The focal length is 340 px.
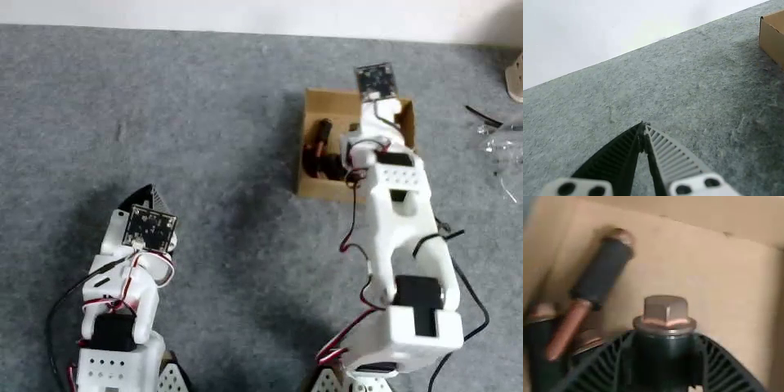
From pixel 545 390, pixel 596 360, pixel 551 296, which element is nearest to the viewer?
pixel 596 360

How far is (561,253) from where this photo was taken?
0.20 metres

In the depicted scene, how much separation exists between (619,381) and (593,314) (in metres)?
0.09

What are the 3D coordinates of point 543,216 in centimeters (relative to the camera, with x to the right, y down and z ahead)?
(-5.1, -3.6, 16.4)

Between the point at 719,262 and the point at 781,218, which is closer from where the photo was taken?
the point at 781,218

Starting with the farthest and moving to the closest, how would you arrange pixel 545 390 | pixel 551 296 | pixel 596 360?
pixel 551 296 > pixel 545 390 > pixel 596 360

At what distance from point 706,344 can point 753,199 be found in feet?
0.30

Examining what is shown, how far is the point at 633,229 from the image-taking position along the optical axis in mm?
205

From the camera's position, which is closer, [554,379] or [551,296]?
[554,379]

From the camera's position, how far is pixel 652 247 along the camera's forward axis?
203mm

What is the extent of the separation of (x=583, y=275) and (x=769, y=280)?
0.11 metres

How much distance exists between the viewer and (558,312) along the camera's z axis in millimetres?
186

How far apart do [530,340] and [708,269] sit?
0.338ft

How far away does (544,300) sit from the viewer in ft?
0.63

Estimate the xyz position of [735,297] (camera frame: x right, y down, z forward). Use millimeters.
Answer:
(49, 2, 198)

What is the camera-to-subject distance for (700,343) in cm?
12.1

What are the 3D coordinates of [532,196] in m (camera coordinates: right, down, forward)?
(-0.072, -0.059, 0.209)

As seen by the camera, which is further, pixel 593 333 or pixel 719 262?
pixel 719 262

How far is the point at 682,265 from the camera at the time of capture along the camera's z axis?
0.20 metres

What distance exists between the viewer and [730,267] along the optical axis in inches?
8.00

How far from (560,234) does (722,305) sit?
0.10 m

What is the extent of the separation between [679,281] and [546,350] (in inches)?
3.13

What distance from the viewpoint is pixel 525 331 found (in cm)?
17.5
